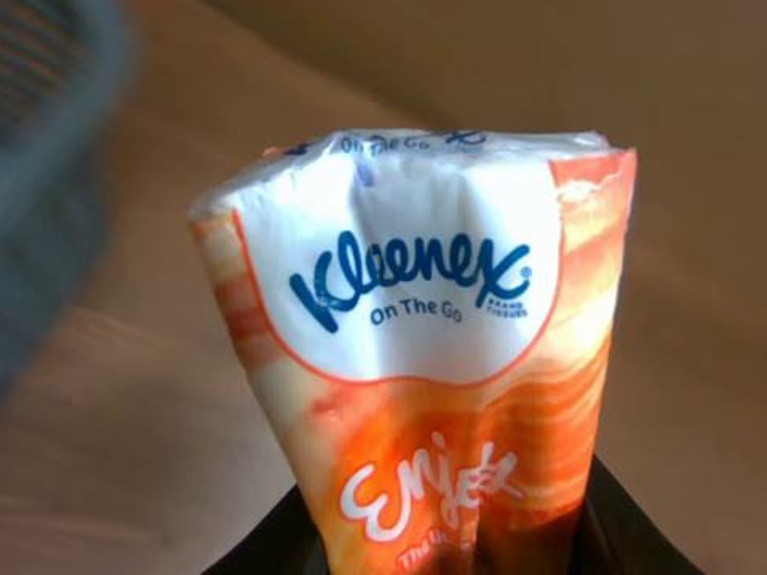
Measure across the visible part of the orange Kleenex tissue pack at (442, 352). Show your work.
Real span ~ 4.6 cm
Endpoints: (237, 352), (608, 352)
Span in pixels = 608 - 237 = 371 px
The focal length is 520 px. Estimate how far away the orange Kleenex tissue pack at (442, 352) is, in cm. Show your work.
Distance = focal length * real span / span in pixels = 520 * 4.6 / 371 = 6.4 cm
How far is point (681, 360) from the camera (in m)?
0.73
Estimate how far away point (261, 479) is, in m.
0.49
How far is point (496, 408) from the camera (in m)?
0.06
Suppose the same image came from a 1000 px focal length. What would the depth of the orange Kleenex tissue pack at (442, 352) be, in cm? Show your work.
Distance = focal length * real span / span in pixels = 1000 * 4.6 / 371 = 12.4 cm
